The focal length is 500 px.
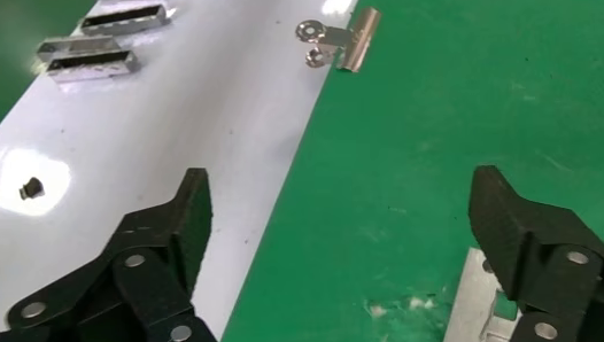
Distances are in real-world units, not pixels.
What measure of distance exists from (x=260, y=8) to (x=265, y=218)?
323 mm

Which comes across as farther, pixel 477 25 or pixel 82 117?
pixel 82 117

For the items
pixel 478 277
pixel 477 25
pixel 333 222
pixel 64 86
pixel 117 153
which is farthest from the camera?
pixel 64 86

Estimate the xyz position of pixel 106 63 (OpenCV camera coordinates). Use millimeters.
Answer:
(-254, -139, 645)

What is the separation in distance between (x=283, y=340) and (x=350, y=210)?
0.299 ft

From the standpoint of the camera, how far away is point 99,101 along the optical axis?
2.077 feet

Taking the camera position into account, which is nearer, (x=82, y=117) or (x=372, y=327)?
(x=372, y=327)

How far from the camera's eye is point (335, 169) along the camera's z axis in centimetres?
34.8

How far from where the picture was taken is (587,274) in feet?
0.34

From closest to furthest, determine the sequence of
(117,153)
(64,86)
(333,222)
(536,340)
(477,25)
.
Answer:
(536,340) → (333,222) → (477,25) → (117,153) → (64,86)

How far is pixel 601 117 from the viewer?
32.3cm

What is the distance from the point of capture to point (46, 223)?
0.55m

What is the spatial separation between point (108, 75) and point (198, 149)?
0.681 feet

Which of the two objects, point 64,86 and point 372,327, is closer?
point 372,327

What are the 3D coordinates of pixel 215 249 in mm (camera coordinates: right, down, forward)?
(-80, 73, 466)

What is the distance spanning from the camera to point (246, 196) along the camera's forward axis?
0.49 m

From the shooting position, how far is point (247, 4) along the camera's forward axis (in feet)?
2.21

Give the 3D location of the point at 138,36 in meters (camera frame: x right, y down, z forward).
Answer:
(-0.227, -0.188, 0.689)

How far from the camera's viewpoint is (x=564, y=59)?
0.36 m

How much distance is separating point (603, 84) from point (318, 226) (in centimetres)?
21.8

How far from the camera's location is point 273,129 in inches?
20.92

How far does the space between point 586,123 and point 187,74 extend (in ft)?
1.48

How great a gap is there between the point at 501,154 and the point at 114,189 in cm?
40.1
